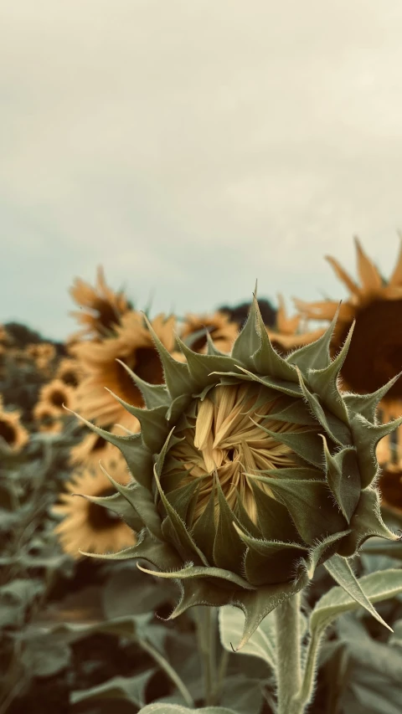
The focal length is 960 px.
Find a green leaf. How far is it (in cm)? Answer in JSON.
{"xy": [201, 573], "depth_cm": 27.0}
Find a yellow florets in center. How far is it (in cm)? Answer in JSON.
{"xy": [233, 444], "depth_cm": 28.3}
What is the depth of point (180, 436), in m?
0.29
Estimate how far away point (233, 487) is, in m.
0.28
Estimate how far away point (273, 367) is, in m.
0.29
